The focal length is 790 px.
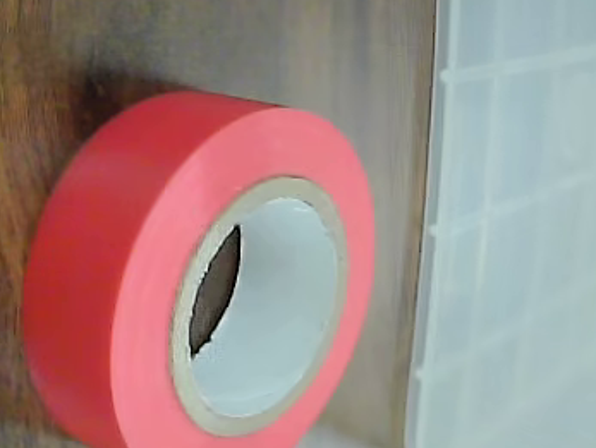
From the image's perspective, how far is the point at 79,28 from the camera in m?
0.123

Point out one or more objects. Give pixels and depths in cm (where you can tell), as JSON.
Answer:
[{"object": "tape", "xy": [189, 299], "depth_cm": 12.4}, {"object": "box", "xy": [584, 210]}]

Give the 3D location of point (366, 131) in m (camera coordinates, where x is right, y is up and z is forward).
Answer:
(0.017, 0.023, 0.192)

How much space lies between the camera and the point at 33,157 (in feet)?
0.404

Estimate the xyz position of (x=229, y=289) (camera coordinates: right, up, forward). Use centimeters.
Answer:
(-1.4, -1.3, 16.0)

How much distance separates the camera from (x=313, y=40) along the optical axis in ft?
0.554

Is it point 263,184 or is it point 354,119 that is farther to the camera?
point 354,119

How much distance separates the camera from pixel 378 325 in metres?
0.221

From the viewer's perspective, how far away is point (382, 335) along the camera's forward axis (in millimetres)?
223

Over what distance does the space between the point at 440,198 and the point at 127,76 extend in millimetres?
118

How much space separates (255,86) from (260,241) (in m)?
0.032

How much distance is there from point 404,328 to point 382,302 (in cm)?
1.8

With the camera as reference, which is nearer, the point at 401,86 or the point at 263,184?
the point at 263,184

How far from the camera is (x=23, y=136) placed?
12.0 cm

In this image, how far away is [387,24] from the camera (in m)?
0.188

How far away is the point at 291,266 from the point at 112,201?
0.157 feet

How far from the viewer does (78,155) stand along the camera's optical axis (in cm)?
12.7
